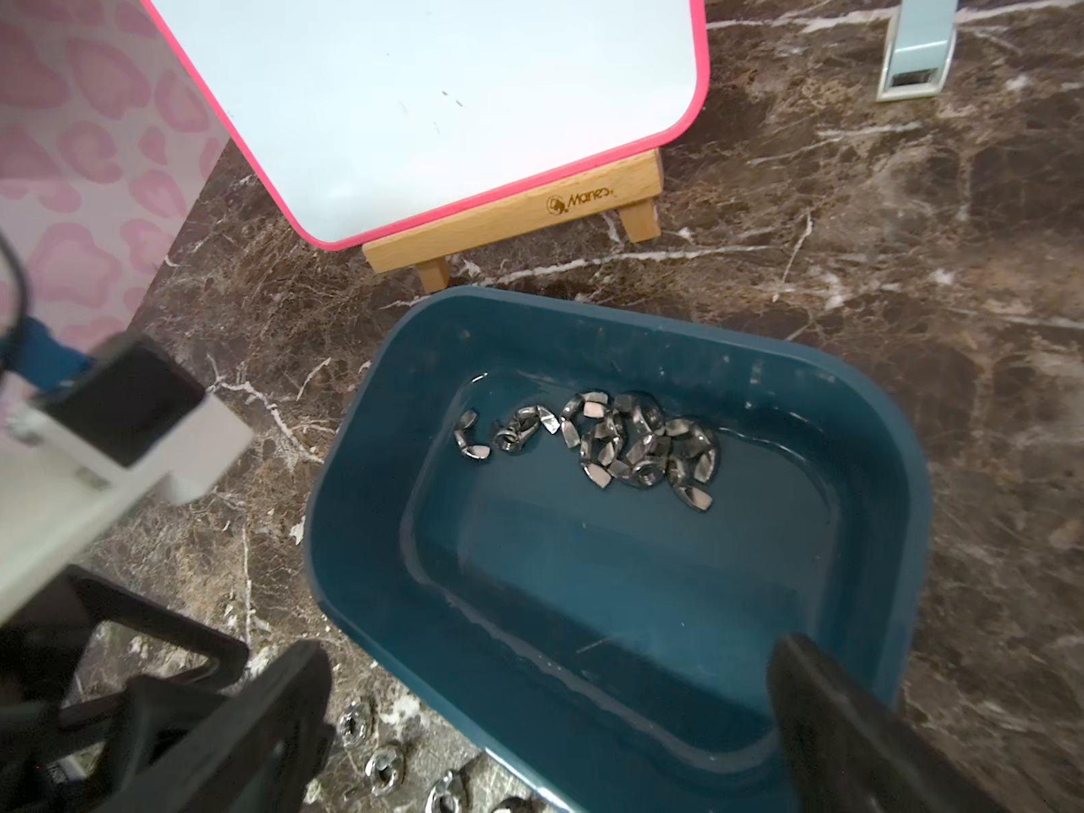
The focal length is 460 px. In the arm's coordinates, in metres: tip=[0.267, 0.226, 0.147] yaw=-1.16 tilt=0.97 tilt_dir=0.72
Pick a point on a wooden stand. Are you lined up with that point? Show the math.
Wooden stand: at (624, 184)
Where the gripper would land if lowered straight down: (662, 653)
Offset right in the picture ~ 0.014 m, ignoring height (the point only appears left of the landing spot because of the viewpoint)
Offset up in the picture ~ 0.203 m
Picture right, in the arm's axes = (cos(yaw), sin(yaw)) = (cos(-1.16), sin(-1.16)) = (0.399, -0.917)
Picture up, in the arm's axes = (-sin(yaw), cos(yaw)) = (0.917, 0.399)
Move = offset right * picture right + offset up * picture up = 0.014 * (0.399, -0.917) + 0.203 * (0.917, 0.399) = (0.192, 0.068) m
New position = tip + move = (0.267, 0.226) + (0.192, 0.068) = (0.459, 0.294) m
Distance to move = sqrt(0.192**2 + 0.068**2) = 0.204 m
Lined up (within 0.02 m)? 0.204 >= 0.02, so no
